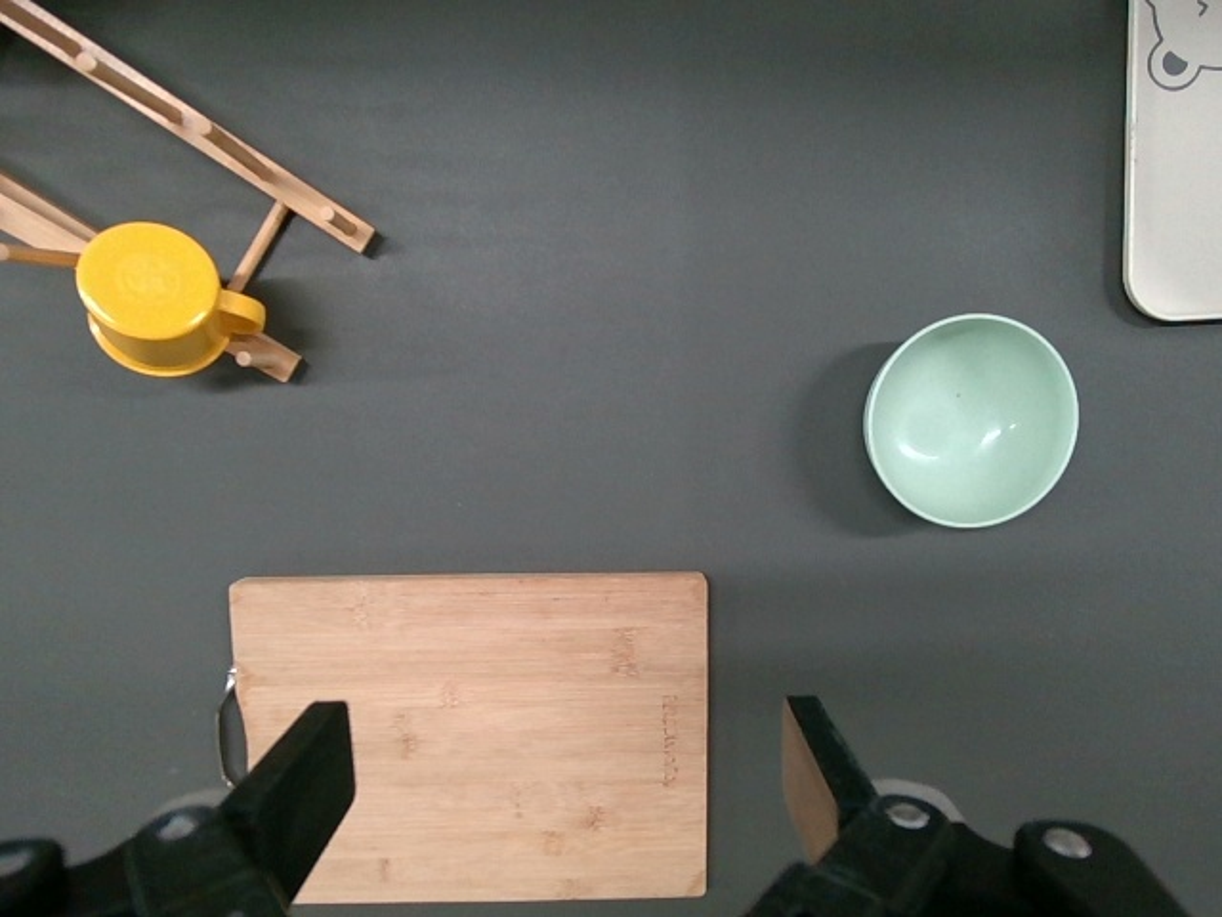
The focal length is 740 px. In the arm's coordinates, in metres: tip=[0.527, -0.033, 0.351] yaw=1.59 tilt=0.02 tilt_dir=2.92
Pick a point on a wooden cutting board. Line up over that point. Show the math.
Wooden cutting board: pixel (527, 711)
Spot straight below the gripper: (601, 519)
Gap right in the image ~ -0.055 m
Gap up in the image ~ -0.134 m
Image right, in the arm's axes = (cos(yaw), sin(yaw)) = (cos(1.59), sin(1.59)) = (-0.019, 1.000)
Image up, in the arm's axes = (-sin(yaw), cos(yaw)) = (-1.000, -0.019)
Move = gap right * image right + gap up * image up = -0.055 * (-0.019, 1.000) + (-0.134) * (-1.000, -0.019) = (0.135, -0.052) m
Goal = tip + move = (0.527, -0.033) + (0.135, -0.052) = (0.662, -0.085) m
Distance to move = sqrt(0.135**2 + (-0.052)**2) = 0.145 m
Lined up before moving (within 0.02 m)? 0.145 >= 0.02, so no
